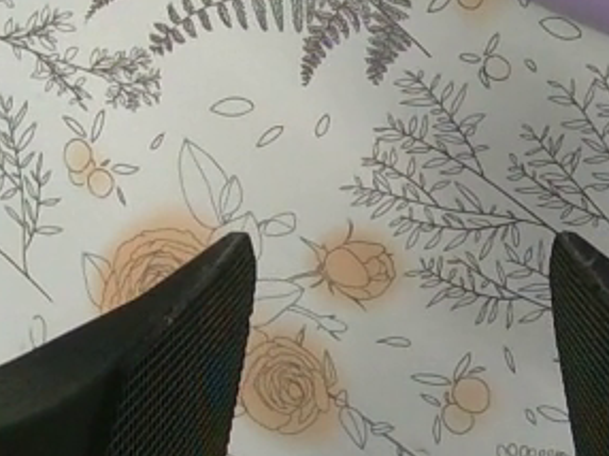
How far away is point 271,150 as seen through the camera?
23.0cm

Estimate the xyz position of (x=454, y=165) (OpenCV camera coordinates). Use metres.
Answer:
(0.039, -0.016, 0.214)

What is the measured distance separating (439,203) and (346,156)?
0.092ft

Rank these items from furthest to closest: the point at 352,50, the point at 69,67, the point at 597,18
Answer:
the point at 69,67
the point at 352,50
the point at 597,18

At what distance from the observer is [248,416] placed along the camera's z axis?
0.24 m

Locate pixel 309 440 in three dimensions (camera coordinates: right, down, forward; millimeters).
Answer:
(2, 58, 238)

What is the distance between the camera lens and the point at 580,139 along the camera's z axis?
0.20 metres

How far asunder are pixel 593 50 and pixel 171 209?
0.12 m

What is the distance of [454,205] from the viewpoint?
0.708ft

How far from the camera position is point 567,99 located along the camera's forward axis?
0.20 metres

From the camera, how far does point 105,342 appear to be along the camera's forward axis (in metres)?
0.10

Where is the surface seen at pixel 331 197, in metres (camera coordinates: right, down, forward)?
(0.008, -0.009, 0.226)

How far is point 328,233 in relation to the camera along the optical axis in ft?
0.75

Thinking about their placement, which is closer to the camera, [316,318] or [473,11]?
[473,11]

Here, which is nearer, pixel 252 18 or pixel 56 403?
pixel 56 403

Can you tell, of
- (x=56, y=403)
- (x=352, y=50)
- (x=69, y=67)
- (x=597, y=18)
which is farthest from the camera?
(x=69, y=67)

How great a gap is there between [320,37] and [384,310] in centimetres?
7.5

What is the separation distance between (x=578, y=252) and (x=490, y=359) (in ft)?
0.30

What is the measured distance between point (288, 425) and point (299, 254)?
4.8 cm

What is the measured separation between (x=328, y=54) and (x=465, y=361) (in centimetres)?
8.9

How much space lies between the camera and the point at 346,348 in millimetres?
231

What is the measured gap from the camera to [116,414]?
86mm

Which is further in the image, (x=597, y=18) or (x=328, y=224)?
(x=328, y=224)
